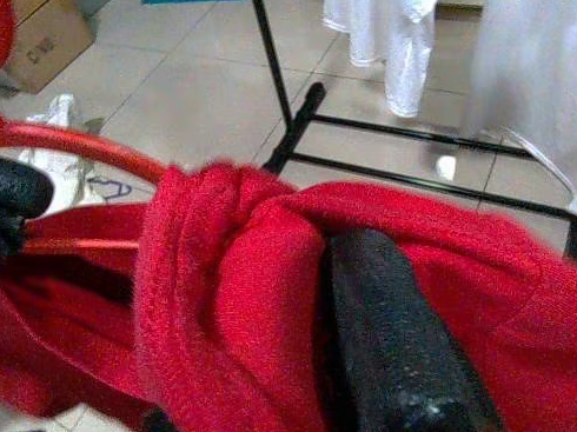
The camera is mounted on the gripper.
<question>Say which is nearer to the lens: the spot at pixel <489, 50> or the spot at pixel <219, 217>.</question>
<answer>The spot at pixel <219, 217></answer>
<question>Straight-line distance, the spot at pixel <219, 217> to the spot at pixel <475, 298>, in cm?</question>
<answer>4.9 cm</answer>
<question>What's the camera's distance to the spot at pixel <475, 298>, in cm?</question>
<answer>8.8 cm</answer>
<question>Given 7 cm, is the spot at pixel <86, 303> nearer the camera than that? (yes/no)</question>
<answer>No</answer>
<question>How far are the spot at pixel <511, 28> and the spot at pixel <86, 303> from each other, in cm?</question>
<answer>86.2 cm</answer>
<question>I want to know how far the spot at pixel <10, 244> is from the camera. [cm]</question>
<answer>12.5 cm</answer>
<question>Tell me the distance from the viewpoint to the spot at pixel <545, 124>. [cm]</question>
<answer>86.3 cm</answer>
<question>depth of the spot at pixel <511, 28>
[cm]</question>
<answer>80.9 cm</answer>
